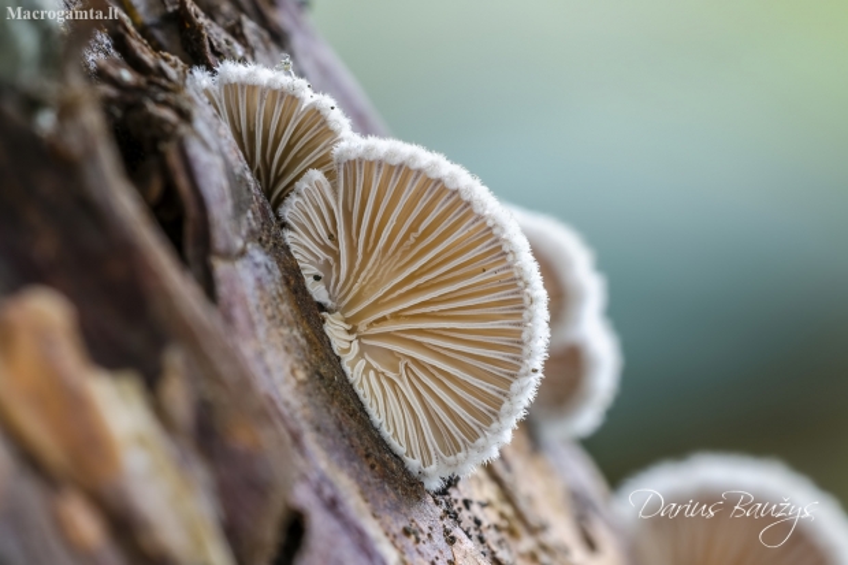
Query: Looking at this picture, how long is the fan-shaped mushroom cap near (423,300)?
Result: 0.7 in
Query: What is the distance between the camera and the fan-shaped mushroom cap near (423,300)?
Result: 1.9 in
